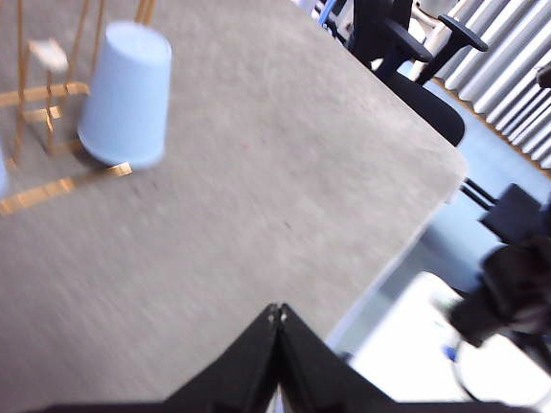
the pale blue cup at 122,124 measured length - 13.1 centimetres
